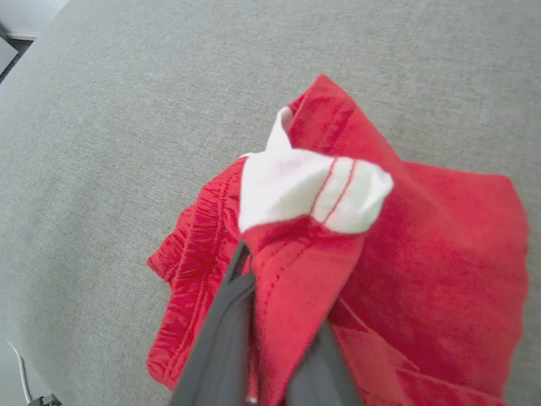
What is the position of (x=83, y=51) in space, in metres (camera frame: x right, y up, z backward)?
(-0.225, 0.182, -0.352)

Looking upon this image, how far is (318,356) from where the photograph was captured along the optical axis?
0.198 ft

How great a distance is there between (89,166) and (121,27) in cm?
19.8

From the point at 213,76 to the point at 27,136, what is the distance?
0.742 feet

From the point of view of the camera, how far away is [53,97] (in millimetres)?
330

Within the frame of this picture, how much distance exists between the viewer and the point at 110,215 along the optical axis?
9.20 inches

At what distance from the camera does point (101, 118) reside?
0.278 meters

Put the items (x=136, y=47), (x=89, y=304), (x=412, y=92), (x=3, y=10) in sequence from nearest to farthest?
(x=412, y=92) < (x=89, y=304) < (x=136, y=47) < (x=3, y=10)

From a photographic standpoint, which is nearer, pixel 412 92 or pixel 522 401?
pixel 522 401

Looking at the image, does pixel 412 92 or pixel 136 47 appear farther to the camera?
pixel 136 47

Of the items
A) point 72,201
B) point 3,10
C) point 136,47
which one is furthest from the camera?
point 3,10

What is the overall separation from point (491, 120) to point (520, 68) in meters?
0.044

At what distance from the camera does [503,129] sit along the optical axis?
16.7 cm

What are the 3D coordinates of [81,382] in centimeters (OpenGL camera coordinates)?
(-13.0, -12.4, -20.6)

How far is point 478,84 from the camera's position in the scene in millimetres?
182

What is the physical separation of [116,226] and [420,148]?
0.216 meters

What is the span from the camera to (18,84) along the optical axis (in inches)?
15.12

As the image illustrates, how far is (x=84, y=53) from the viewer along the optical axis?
0.348m

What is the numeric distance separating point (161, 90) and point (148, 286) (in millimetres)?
171

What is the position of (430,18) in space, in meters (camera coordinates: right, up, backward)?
(0.117, 0.135, -0.215)

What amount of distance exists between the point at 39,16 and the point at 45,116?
41.38 inches

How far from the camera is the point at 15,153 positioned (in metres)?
0.314

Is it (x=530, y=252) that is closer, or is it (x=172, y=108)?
(x=530, y=252)
